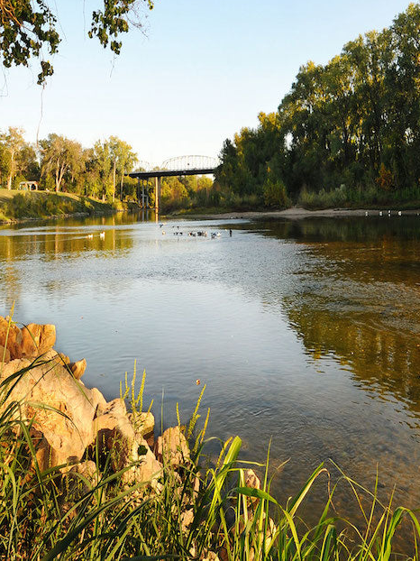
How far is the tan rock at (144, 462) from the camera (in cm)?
356.1
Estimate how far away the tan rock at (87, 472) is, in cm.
330.3
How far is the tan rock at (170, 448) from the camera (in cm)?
383.5
